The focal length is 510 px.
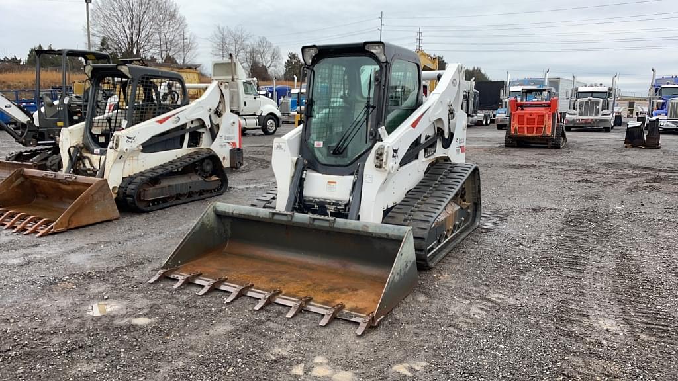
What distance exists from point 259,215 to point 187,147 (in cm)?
442

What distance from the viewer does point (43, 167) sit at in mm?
9195

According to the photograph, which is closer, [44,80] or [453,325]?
[453,325]

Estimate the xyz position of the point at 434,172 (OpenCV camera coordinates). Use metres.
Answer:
(1.12, -0.21, 6.03)

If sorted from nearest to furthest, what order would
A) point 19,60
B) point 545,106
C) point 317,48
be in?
point 317,48, point 545,106, point 19,60

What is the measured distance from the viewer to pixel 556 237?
6.34 metres

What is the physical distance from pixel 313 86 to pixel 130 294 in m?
2.79

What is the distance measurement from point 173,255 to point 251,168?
25.1ft

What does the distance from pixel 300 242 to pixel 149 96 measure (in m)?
4.64

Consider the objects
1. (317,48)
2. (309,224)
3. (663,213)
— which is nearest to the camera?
(309,224)

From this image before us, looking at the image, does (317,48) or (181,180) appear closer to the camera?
(317,48)

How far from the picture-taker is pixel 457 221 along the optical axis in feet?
19.9

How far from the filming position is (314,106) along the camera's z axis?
5.58 meters

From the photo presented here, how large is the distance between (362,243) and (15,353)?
2.68 metres

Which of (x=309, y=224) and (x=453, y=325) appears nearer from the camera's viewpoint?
(x=453, y=325)

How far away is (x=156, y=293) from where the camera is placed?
4430mm

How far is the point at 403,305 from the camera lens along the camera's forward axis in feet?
13.8

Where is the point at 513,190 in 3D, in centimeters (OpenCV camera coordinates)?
(325, 1, 952)

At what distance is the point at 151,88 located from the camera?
26.7 feet

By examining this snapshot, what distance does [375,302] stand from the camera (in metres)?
4.08

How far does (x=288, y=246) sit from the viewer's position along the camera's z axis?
4941 mm

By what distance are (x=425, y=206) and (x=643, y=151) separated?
45.7ft

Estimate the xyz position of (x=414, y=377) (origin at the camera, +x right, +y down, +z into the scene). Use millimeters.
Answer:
(468, 1155, 3152)
